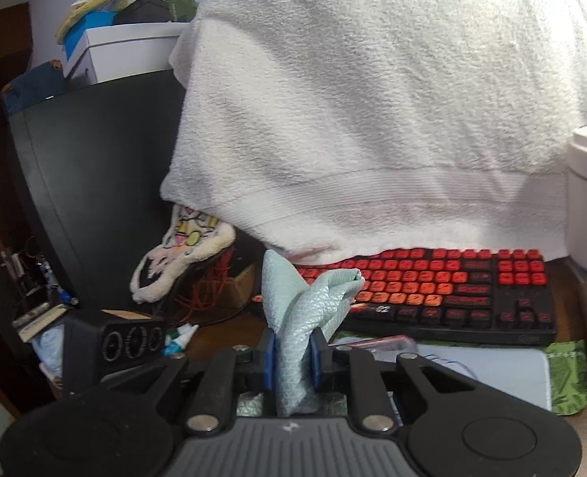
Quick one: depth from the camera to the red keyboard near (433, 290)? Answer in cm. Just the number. 27.1
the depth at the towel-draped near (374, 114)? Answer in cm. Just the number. 30.8
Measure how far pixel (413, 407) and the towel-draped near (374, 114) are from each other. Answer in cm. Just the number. 31.0
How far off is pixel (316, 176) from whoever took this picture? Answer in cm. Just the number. 34.9
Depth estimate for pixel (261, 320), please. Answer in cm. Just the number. 36.9
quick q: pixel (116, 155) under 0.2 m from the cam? No
